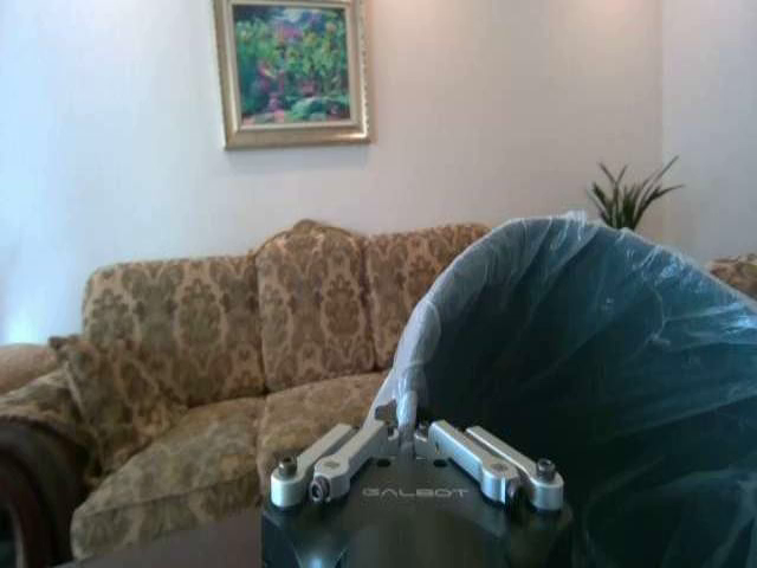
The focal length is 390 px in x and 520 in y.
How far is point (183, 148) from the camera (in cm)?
202.2
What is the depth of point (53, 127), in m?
1.869
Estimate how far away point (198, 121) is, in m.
2.030
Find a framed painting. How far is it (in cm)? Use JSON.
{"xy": [292, 71], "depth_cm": 212.5}
